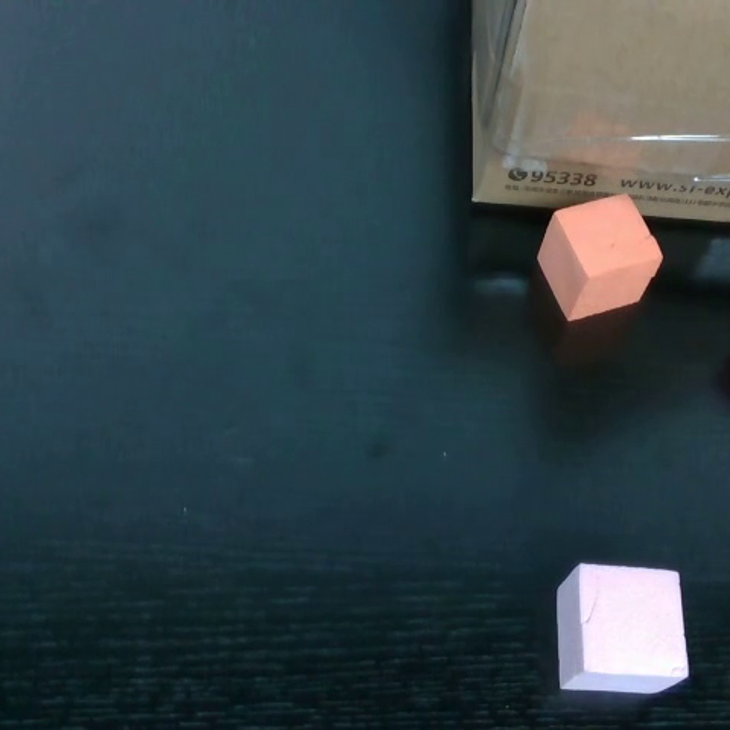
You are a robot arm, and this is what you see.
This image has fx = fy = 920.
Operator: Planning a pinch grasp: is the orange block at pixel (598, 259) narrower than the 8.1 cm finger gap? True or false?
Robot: True
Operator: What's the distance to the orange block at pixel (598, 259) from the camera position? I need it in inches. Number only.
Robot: 14.8
